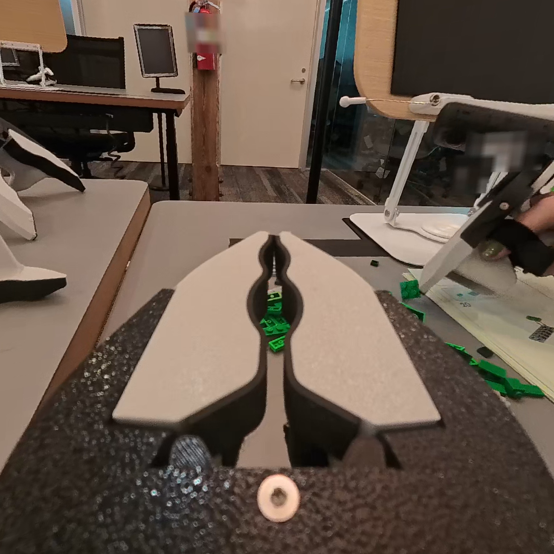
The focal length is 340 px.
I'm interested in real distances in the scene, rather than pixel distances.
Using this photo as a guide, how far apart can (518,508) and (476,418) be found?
0.015m

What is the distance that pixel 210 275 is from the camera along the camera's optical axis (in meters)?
0.101

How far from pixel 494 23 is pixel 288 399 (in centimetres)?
45.7

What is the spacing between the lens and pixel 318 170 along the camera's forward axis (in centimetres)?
156.5

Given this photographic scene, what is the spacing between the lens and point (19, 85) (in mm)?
1383

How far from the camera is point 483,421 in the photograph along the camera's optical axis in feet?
0.216

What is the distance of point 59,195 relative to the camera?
399mm

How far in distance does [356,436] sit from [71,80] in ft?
8.926

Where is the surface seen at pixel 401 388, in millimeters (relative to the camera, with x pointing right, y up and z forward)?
(25, -22, 71)

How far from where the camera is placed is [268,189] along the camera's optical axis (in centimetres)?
304.5

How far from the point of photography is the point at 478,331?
0.938 feet

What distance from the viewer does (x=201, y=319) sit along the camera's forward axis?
0.284ft

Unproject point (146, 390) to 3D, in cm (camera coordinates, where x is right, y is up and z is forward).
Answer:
(-2.6, -2.2, 7.0)

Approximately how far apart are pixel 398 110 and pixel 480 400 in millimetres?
358

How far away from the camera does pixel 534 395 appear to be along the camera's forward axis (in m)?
0.229

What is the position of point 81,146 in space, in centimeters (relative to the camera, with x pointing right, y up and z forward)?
(-111.3, 75.1, 189.9)
